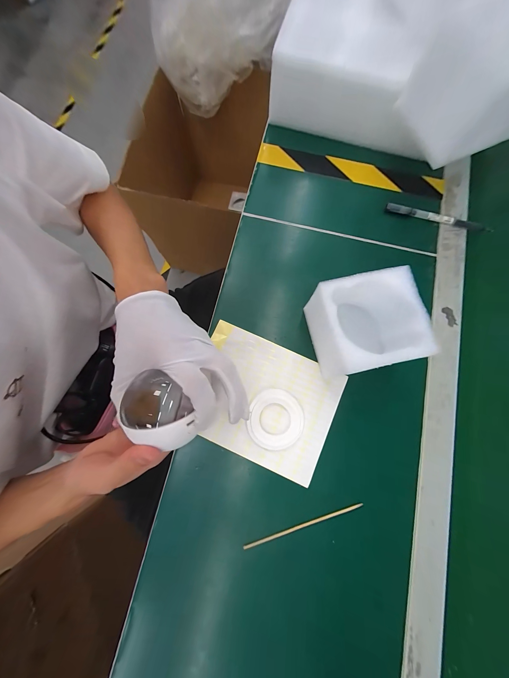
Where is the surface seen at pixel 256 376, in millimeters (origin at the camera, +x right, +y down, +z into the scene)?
(2, 50, 309)

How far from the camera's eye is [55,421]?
0.36 m

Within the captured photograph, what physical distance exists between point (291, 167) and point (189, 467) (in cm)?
56.7

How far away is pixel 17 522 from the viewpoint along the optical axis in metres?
0.25

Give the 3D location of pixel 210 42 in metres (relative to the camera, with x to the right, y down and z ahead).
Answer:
(-0.154, -1.043, 0.811)

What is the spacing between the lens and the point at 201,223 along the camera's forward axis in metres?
0.70

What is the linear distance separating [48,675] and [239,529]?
0.60 meters

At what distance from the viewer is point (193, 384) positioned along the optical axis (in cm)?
19.9

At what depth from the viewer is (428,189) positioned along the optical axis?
0.38 metres

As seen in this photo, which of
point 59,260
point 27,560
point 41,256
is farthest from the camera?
point 27,560

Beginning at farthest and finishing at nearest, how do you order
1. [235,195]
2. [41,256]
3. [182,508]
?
1. [235,195]
2. [182,508]
3. [41,256]

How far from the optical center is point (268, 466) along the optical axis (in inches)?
11.28

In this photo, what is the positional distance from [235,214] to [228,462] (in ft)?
2.08

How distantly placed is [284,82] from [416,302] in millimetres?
386

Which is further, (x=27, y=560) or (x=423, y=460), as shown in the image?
(x=27, y=560)

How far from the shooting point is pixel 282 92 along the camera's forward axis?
0.37 meters

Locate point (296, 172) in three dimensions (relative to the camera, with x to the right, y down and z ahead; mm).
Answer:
(71, -279, 386)

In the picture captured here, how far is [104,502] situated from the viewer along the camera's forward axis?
28.40 inches

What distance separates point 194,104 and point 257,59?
267 millimetres

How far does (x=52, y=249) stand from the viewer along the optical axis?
246mm

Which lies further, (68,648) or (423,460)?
(68,648)

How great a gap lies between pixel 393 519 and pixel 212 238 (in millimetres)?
769

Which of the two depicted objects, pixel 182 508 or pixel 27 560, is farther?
pixel 27 560
